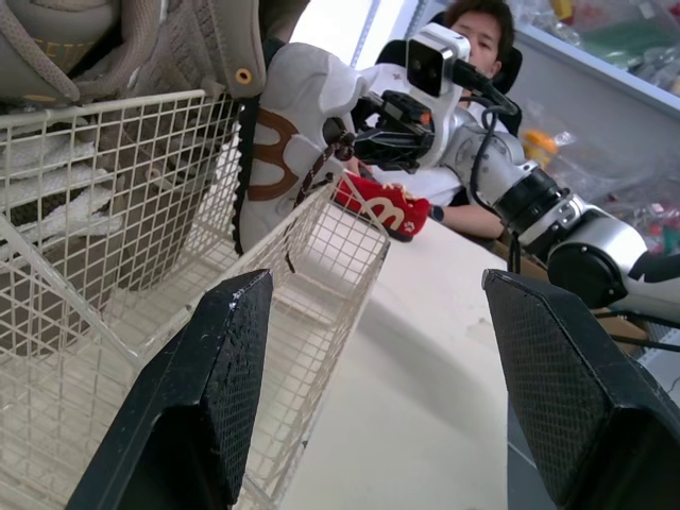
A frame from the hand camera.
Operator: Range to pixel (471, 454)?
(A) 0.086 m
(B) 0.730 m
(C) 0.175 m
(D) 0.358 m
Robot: D
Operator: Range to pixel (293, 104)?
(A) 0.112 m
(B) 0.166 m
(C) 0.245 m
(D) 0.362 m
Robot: C
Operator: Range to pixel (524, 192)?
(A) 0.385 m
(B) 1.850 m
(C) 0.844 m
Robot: A
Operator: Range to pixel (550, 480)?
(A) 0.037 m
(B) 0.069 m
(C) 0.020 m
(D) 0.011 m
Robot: B
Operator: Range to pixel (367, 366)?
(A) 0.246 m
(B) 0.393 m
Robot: B
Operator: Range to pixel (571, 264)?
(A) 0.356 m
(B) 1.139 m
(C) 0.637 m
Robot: A
